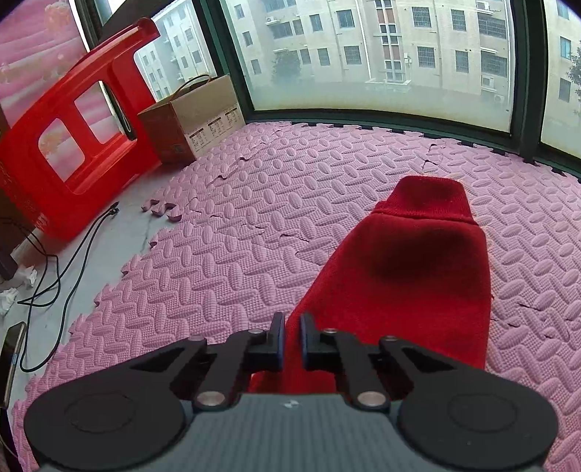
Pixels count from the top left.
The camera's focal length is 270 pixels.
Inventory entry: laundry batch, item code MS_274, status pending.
Guess how far the garment at (409, 277) is from the lens. -> about 15.4 cm
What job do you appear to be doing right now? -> I seem to be handling a piece of red clothing, perhaps to fold it or pick it up.
If you measured from the camera, would point (382, 288) or the cardboard box at (195, 119) be closer? -> point (382, 288)
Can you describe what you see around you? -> A red piece of clothing lies on a pink, textured cover in front of my black gripper. To the left are a red plastic piece of furniture, a brown box and some black cables. Behind the cover are dark-framed windows, with a pale building full of windows outside.
Which one's nearer, the point at (427, 196) or the mat at (225, 262)? -> the point at (427, 196)
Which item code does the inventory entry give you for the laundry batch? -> The item code for the laundry batch is MS_274.
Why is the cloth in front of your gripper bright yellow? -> The cloth in front of my gripper isn't yellow; it is red.
Say the depth of the red plastic stool at (70, 137). -> about 63.6 cm
